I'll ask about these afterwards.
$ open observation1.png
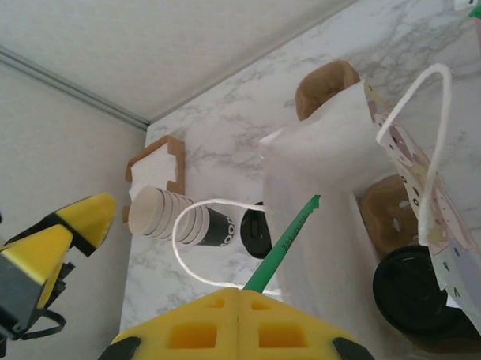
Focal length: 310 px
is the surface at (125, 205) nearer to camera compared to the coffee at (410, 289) No.
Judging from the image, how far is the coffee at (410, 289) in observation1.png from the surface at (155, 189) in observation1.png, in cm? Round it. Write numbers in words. Thirty-nine centimetres.
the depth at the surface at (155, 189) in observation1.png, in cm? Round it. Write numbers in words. Fifty-two centimetres.
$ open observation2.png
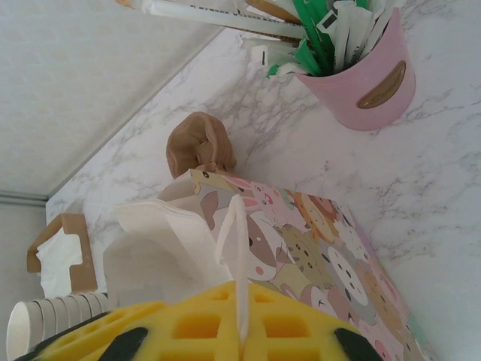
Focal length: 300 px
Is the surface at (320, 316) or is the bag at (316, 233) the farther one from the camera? The bag at (316, 233).
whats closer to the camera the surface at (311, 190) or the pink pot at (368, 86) The pink pot at (368, 86).
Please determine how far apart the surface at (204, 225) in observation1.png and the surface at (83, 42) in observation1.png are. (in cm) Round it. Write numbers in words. Fifty-seven centimetres.
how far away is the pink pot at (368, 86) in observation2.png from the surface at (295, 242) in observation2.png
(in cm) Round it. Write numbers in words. Seventeen centimetres.
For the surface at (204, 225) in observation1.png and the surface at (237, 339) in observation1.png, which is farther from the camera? The surface at (204, 225) in observation1.png.
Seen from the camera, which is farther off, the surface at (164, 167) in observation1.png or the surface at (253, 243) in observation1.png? The surface at (164, 167) in observation1.png.
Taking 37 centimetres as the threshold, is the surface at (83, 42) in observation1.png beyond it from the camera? Yes.
